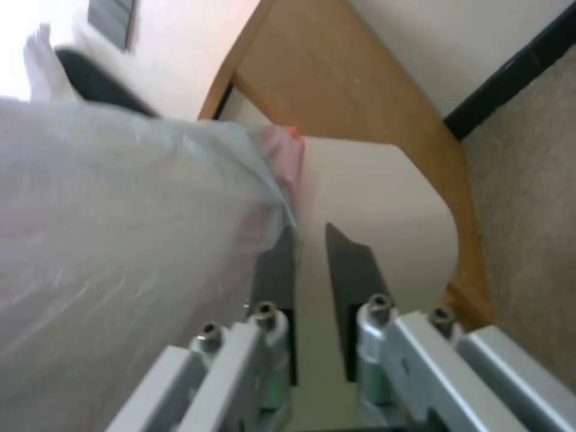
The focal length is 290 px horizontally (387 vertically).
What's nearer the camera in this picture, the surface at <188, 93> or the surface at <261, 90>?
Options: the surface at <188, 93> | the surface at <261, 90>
the surface at <261, 90>
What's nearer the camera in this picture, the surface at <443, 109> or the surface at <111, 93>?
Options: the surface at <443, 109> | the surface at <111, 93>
the surface at <443, 109>
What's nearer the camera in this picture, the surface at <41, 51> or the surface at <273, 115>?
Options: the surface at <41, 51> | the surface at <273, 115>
the surface at <273, 115>
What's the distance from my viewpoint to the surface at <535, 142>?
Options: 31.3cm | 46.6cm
46.6cm
